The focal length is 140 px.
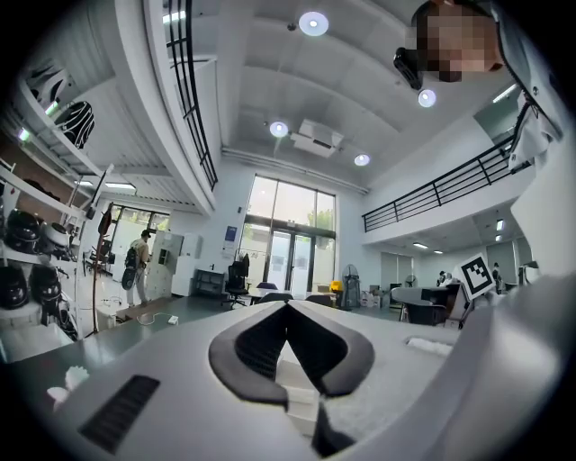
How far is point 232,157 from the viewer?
4.434 meters

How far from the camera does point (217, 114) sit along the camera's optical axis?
2.932 metres

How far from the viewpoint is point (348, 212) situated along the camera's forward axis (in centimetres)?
540.0

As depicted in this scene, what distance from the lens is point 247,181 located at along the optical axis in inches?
179.10

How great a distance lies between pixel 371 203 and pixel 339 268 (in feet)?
10.159

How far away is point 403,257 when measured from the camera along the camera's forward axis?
589.4 cm

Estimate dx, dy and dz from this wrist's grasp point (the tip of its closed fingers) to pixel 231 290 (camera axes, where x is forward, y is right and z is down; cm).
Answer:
(288.4, -134.9, 136.0)

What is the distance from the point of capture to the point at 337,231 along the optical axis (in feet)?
16.879

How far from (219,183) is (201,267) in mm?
2812

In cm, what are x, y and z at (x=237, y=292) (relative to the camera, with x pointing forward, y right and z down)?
(294.1, -118.4, 142.4)

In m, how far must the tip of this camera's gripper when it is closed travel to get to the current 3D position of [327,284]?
5.169

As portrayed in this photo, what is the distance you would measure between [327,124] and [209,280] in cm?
624.1

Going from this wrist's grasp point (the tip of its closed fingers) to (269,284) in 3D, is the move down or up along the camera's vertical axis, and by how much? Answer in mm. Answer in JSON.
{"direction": "down", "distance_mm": 866}

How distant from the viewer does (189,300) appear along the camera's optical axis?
271.4 cm

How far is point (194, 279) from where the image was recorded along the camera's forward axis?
314.6cm

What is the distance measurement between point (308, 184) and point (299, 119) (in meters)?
2.430

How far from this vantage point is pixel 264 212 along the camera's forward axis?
463.2 cm

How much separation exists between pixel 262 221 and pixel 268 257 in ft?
4.006

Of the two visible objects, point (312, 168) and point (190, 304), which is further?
point (312, 168)

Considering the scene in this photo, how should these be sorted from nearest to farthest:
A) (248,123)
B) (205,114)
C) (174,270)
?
1. (205,114)
2. (174,270)
3. (248,123)

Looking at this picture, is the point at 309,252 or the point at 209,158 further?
the point at 309,252

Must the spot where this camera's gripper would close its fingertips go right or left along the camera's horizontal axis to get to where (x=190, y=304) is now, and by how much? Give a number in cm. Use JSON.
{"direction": "left", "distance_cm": 219.3}

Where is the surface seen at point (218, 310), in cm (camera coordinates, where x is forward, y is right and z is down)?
(256.4, -152.2, 172.9)

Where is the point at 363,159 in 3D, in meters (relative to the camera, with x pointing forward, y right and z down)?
(4.125, 2.667, -2.544)

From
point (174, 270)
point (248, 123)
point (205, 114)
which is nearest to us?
point (205, 114)

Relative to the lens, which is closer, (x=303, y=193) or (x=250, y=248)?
(x=250, y=248)

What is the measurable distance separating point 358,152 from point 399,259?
554.0cm
